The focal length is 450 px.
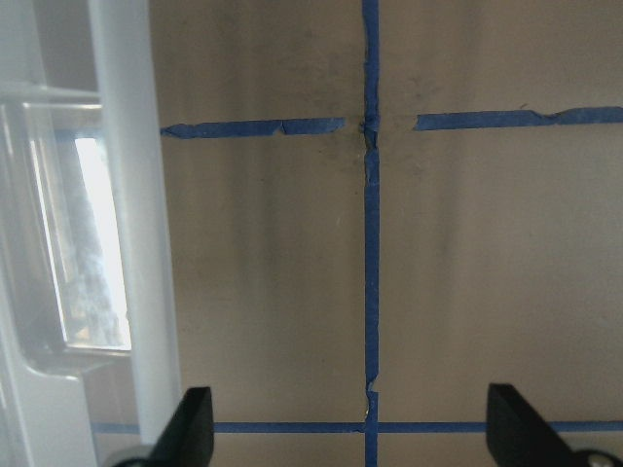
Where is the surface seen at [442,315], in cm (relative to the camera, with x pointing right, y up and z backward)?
(9.2, -6.3, -33.1)

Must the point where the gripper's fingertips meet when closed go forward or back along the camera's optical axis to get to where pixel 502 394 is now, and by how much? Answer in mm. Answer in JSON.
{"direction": "back", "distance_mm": 24}

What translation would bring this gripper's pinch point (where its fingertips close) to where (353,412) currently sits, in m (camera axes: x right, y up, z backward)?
(0.018, -0.086, -0.201)

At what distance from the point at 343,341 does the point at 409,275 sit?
2.85 inches

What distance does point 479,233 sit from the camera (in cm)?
31.1

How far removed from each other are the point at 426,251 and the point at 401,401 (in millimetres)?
127

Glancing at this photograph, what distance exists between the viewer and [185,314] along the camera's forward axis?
0.341 meters

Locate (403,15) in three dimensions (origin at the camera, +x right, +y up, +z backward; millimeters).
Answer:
(52, 131, -272)

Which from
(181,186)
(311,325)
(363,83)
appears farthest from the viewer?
(311,325)

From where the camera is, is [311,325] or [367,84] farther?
[311,325]

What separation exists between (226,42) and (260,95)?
0.038 meters

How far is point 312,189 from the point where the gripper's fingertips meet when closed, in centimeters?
17.3

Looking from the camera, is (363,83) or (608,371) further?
(608,371)

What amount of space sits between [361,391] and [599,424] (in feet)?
0.624

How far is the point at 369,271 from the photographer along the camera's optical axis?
1.062 ft

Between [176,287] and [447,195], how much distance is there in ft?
0.675

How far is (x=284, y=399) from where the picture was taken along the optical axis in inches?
14.17

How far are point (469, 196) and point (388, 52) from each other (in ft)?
0.355

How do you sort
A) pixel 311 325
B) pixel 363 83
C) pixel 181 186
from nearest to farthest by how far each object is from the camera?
pixel 363 83 < pixel 181 186 < pixel 311 325

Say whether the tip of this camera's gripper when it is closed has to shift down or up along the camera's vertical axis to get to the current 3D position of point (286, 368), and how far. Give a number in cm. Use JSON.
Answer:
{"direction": "down", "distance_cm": 4.8}

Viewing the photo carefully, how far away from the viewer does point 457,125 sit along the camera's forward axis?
290 millimetres

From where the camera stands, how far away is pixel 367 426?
1.194 feet

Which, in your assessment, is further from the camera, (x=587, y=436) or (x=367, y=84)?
(x=587, y=436)

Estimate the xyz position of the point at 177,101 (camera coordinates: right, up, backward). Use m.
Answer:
(-0.091, 0.084, -0.294)

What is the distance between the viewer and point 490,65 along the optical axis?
0.278 meters

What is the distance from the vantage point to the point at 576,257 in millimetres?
313

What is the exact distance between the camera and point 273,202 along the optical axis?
1.022 feet
